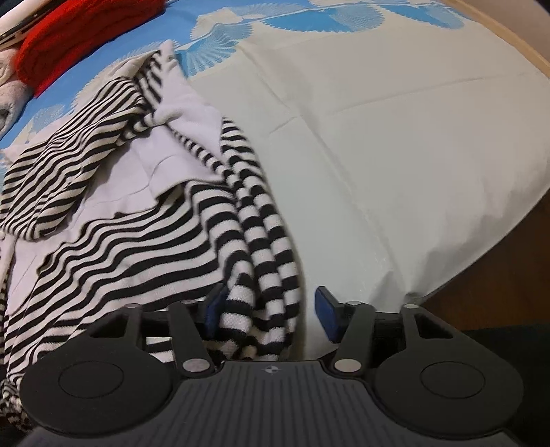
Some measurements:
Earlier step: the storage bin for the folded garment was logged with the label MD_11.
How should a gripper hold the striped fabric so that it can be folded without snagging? Pinch an edge gently and lift slowly
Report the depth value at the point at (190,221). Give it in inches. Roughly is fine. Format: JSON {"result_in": 7}
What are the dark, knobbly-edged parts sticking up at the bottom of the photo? The gripper's fingers
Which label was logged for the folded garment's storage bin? The storage bin was logged with the label MD_11.
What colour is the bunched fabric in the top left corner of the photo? Red
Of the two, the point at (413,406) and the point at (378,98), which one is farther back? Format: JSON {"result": "point at (378,98)"}
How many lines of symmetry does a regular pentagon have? Five
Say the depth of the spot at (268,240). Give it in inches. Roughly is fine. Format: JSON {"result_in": 6}
